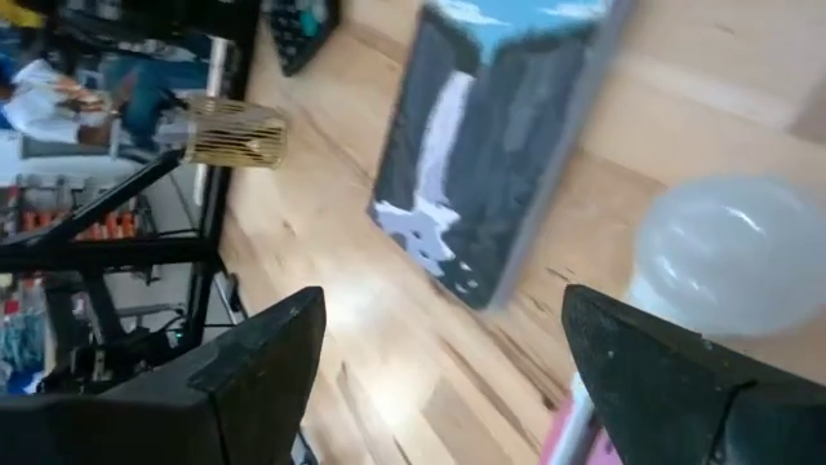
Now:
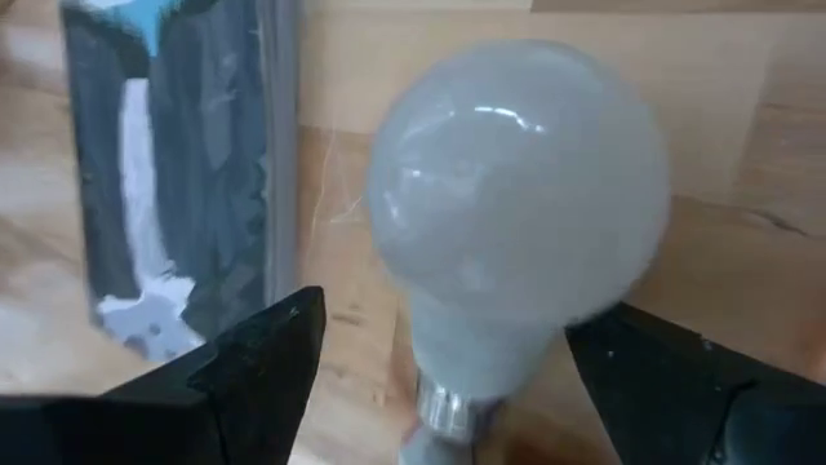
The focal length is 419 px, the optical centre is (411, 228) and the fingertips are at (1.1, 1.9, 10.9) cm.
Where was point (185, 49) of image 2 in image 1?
[511, 70]
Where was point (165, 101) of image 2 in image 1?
[483, 96]
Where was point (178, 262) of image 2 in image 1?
[451, 200]
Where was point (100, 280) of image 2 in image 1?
[382, 189]
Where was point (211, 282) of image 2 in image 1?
[471, 221]
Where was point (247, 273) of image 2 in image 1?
[501, 225]
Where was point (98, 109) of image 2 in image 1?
[425, 81]
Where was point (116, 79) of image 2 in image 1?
[447, 68]
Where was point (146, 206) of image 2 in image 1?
[439, 156]
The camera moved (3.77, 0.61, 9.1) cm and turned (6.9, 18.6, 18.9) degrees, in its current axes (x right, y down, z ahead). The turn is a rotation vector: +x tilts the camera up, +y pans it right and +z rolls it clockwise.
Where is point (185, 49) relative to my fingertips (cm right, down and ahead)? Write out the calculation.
Match in image 1: (511, 70)
Lens distortion: small
Without the rotation = (511, 70) rotated by (-6.9, -18.6, -18.9) degrees = (328, 125)
Shift in x = 328 - 185 = 143 px
Pixels from centre = 328 - 411 = -83 px
Depth = (focal length × move right - pixels from centre × move ahead) / shift = (419 × 3.77 - (-83) × 9.1) / 143 = (1579.63 - (-755.3)) / 143 = 2334.93 / 143 = 16.3 cm
Right of the camera = (x - centre x) × depth / focal length = (185 - 411) × 16.3 / 419 = -8.8 cm
Down from the camera = (y - centre y) × depth / focal length = (49 - 228) × 16.3 / 419 = -7.0 cm
Offset = (right, down, depth) - fingertips = (-8.8, -7.0, 16.3) - (1.1, 1.9, 10.9) = (-9.9, -8.9, 5.4) cm
Between the fingers? no
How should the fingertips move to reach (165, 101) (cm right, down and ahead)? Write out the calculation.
Match in image 1: (483, 96)
Lens distortion: small
Without the rotation = (483, 96) rotated by (-6.9, -18.6, -18.9) degrees = (310, 154)
Shift in x = 310 - 165 = 145 px
Pixels from centre = 310 - 411 = -101 px
Depth = (focal length × move right - pixels from centre × move ahead) / shift = (419 × 3.77 - (-101) × 9.1) / 145 = (1579.63 - (-919.1)) / 145 = 2498.73 / 145 = 17.2 cm
Right of the camera = (x - centre x) × depth / focal length = (165 - 411) × 17.2 / 419 = -10.1 cm
Down from the camera = (y - centre y) × depth / focal length = (101 - 228) × 17.2 / 419 = -5.2 cm
Offset = (right, down, depth) - fingertips = (-10.1, -5.2, 17.2) - (1.1, 1.9, 10.9) = (-11.2, -7.1, 6.3) cm
Between the fingers? no
